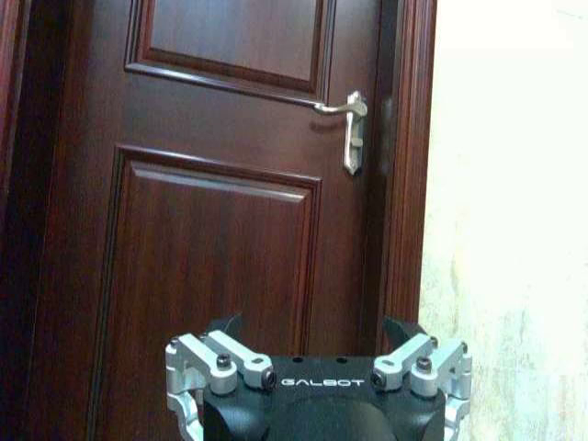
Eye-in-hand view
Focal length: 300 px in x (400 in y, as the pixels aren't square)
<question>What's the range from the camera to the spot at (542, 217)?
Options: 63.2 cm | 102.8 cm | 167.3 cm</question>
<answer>63.2 cm</answer>
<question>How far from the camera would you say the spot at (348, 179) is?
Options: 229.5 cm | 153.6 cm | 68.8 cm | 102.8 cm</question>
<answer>68.8 cm</answer>
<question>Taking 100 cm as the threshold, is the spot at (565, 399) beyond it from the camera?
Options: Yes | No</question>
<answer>No</answer>
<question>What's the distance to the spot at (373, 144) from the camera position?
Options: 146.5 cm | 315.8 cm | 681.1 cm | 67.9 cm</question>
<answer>67.9 cm</answer>
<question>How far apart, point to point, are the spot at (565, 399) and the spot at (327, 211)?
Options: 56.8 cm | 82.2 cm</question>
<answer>56.8 cm</answer>
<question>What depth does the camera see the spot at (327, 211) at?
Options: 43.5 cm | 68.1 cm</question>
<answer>68.1 cm</answer>
